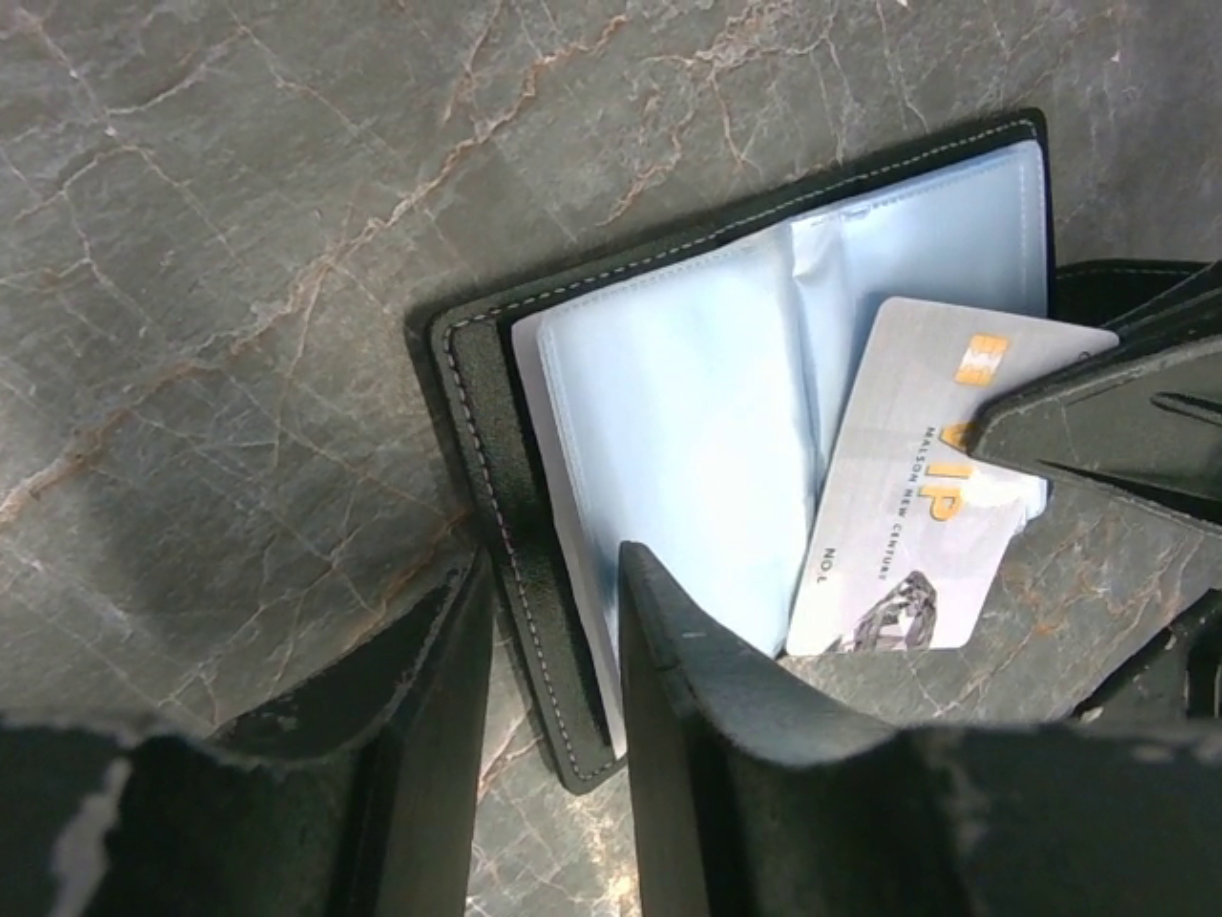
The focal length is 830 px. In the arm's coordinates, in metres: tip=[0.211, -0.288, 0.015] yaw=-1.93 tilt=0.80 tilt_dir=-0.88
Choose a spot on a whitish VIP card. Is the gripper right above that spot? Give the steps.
Whitish VIP card: pixel (921, 511)
Where the gripper would land: (541, 558)
Gap right in the picture ≈ 0.093 m
Gap up in the picture ≈ -0.001 m
Picture right, in the arm's axes = (cos(yaw), sin(yaw)) = (cos(-1.93), sin(-1.93)) = (-0.352, -0.936)
Picture up, in the arm's axes = (-sin(yaw), cos(yaw)) = (0.936, -0.352)
Move = gap right × picture right + gap up × picture up = 0.093 × (-0.352, -0.936) + (-0.001) × (0.936, -0.352) = (-0.034, -0.087) m
Goal = tip + move = (0.211, -0.288) + (-0.034, -0.087) = (0.177, -0.375) m
Length of the move = √((-0.034)² + (-0.087)²) = 0.093 m
Lined up (within 0.02 m)? 0.093 ≥ 0.02, so no
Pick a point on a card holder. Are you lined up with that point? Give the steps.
Card holder: pixel (831, 243)
Where the gripper would land: (541, 558)
Gap right in the picture ≈ 0.063 m
Gap up in the picture ≈ 0.058 m
Picture right, in the arm's axes = (cos(yaw), sin(yaw)) = (cos(-1.93), sin(-1.93)) = (-0.352, -0.936)
Picture up, in the arm's axes = (-sin(yaw), cos(yaw)) = (0.936, -0.352)
Move = gap right × picture right + gap up × picture up = 0.063 × (-0.352, -0.936) + 0.058 × (0.936, -0.352) = (0.032, -0.079) m
Goal = tip + move = (0.211, -0.288) + (0.032, -0.079) = (0.243, -0.367) m
Length of the move = √(0.032² + (-0.079)²) = 0.085 m
Lined up (within 0.02 m)? 0.085 ≥ 0.02, so no
